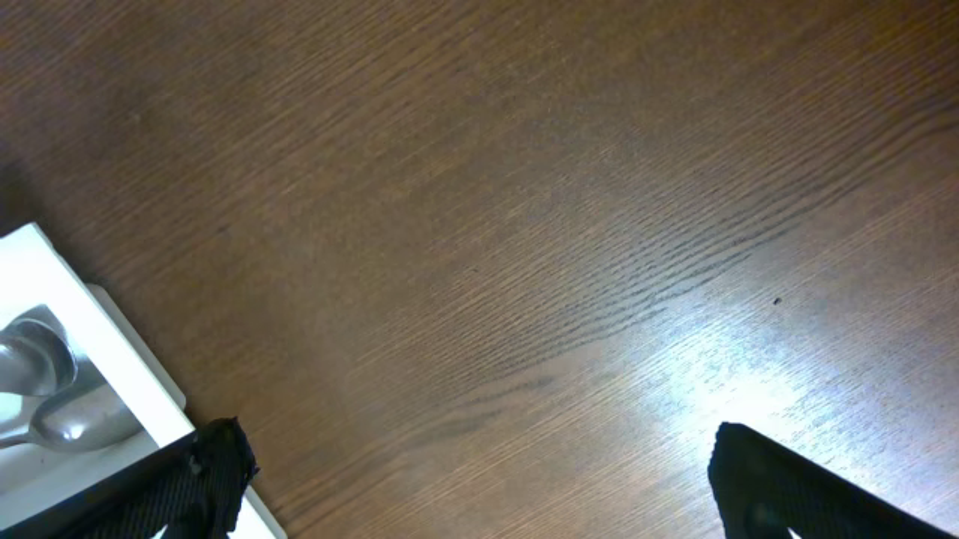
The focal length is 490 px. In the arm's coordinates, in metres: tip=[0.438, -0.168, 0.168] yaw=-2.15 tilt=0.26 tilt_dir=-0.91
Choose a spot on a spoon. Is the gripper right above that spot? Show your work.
Spoon: pixel (81, 419)
Spot straight below the gripper: (449, 275)
Gap right in the image ≈ -0.191 m
Gap up in the image ≈ -0.072 m
Image right, in the arm's axes = (cos(yaw), sin(yaw)) = (cos(-2.15), sin(-2.15)) = (-0.547, -0.837)
Image up, in the arm's axes = (-sin(yaw), cos(yaw)) = (0.837, -0.547)
Move = gap right × image right + gap up × image up = -0.191 × (-0.547, -0.837) + (-0.072) × (0.837, -0.547) = (0.044, 0.199) m
Goal = tip + move = (0.438, -0.168) + (0.044, 0.199) = (0.482, 0.031) m
Length of the move = √(0.044² + 0.199²) = 0.204 m
Lined up (within 0.02 m)? 0.204 ≥ 0.02, so no
